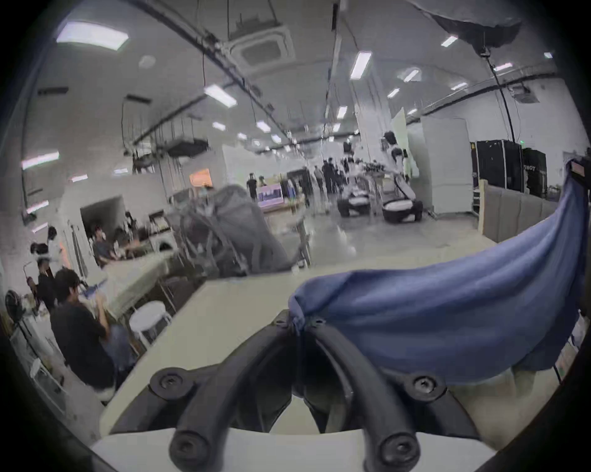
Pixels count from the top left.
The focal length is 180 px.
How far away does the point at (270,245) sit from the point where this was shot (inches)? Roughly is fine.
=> Estimated at 45 in.
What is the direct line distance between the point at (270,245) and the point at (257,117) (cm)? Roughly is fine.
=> approx 713 cm
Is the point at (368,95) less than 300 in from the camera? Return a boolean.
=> true
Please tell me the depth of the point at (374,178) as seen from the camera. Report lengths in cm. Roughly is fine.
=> That's 332 cm.
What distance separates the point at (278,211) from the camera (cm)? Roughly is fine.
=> Its depth is about 183 cm.
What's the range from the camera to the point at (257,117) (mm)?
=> About 6110 mm.
